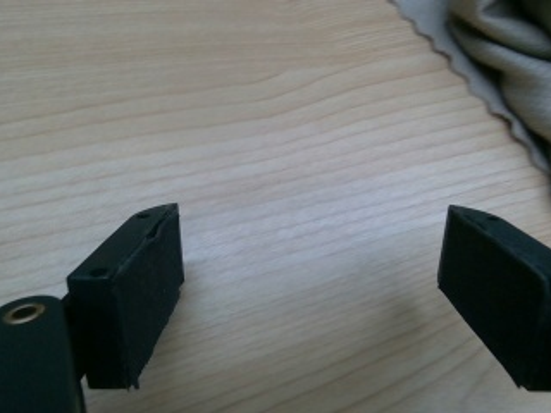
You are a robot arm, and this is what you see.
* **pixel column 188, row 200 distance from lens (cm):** 11.6
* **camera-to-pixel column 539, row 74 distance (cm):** 14.9
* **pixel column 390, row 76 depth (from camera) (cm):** 15.6
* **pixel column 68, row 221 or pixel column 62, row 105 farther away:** pixel column 62, row 105
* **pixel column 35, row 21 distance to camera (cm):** 15.0
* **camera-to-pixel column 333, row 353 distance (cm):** 9.7
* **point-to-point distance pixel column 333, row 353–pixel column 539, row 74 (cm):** 13.9
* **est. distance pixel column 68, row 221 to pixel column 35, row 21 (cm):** 9.7
